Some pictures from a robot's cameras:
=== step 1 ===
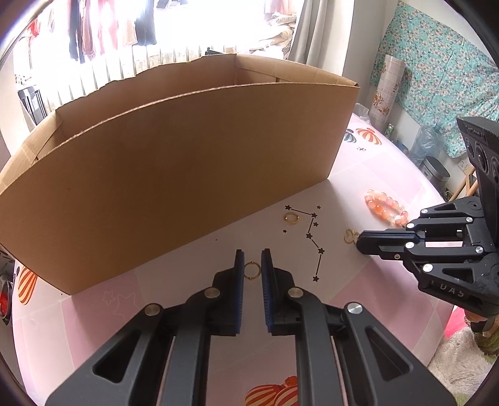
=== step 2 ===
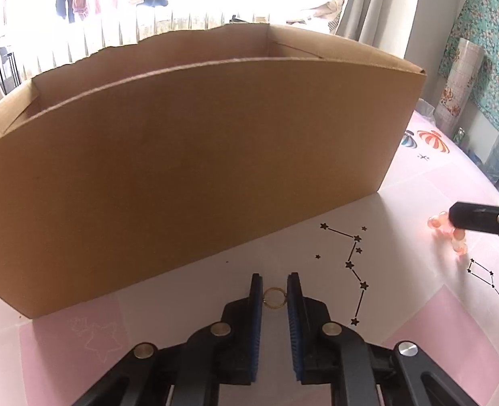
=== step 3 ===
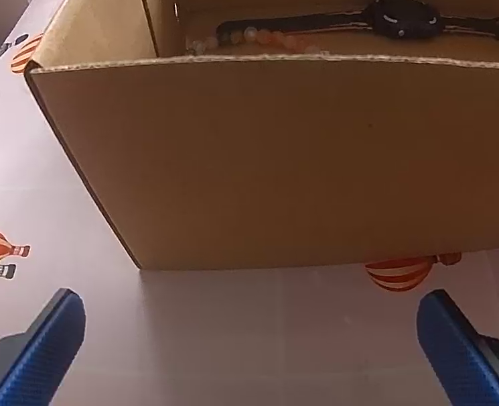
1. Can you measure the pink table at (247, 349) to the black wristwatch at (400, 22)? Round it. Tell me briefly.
About 23 cm, straight-line.
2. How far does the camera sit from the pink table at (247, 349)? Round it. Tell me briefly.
16 cm, roughly.
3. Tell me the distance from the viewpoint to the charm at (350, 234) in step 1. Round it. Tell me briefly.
It's 16 cm away.
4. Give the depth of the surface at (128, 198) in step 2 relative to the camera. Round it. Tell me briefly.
That's 9 cm.
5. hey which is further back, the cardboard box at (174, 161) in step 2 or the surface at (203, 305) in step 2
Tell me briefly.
I think the surface at (203, 305) in step 2.
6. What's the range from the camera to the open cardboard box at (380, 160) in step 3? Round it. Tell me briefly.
About 11 cm.
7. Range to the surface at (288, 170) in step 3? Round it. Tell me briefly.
12 cm from the camera.
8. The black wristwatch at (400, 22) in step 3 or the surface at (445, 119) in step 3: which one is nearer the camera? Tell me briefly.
Closer: the surface at (445, 119) in step 3
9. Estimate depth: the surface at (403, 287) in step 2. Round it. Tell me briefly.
Somewhere near 13 cm.
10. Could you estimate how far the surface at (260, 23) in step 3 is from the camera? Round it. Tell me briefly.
Close to 27 cm.
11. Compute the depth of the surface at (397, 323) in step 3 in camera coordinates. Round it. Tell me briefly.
That's 16 cm.
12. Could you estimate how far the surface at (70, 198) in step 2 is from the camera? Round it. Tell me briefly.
Close to 8 cm.
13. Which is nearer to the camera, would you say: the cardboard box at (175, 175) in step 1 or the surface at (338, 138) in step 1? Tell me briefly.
The cardboard box at (175, 175) in step 1 sits closer.
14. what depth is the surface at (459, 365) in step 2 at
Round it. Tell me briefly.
9 cm from the camera.
